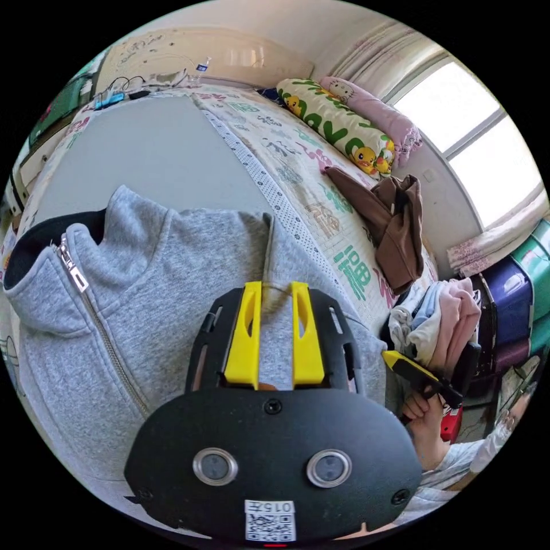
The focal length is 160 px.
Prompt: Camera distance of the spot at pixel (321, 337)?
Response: 0.077 m

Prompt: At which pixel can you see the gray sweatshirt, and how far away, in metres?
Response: (142, 286), 0.125 m

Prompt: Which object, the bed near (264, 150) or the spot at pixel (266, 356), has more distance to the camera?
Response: the bed near (264, 150)

